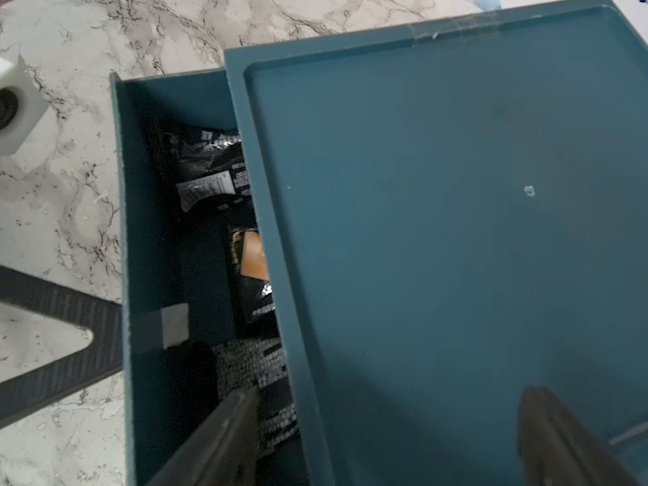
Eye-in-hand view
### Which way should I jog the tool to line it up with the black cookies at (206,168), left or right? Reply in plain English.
Aligning the TCP with the black cookies at (206,168) requires a shift to the left.

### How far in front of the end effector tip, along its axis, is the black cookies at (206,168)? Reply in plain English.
The along-axis distance from the fingertips to the black cookies at (206,168) works out to 119 mm.

